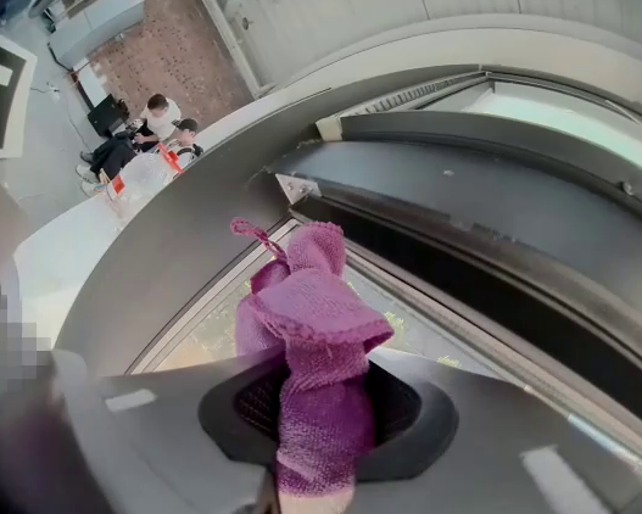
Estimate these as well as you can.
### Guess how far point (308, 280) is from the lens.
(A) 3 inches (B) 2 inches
A

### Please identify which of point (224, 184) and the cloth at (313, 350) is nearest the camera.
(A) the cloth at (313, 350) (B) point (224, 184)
A

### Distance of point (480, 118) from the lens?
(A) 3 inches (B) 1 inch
A

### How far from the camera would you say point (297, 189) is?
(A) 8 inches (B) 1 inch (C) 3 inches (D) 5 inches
A

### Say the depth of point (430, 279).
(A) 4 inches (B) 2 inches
A

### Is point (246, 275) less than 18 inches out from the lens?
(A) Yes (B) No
A

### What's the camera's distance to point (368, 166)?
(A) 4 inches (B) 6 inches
A

